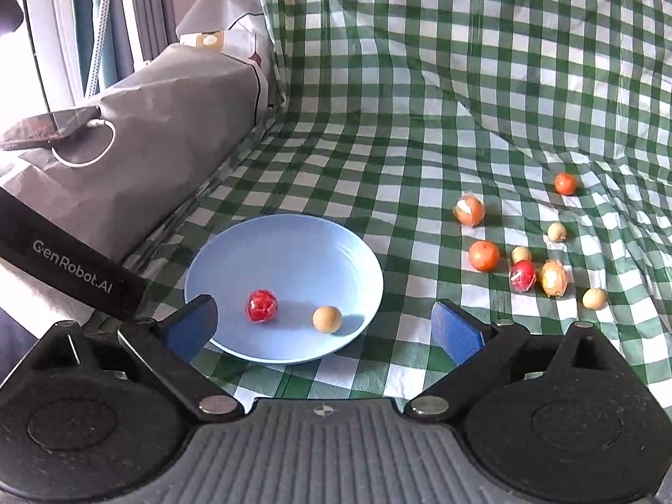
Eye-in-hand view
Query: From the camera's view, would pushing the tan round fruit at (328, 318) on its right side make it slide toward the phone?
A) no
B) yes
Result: B) yes
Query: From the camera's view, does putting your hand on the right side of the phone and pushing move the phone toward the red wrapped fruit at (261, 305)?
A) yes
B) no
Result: B) no
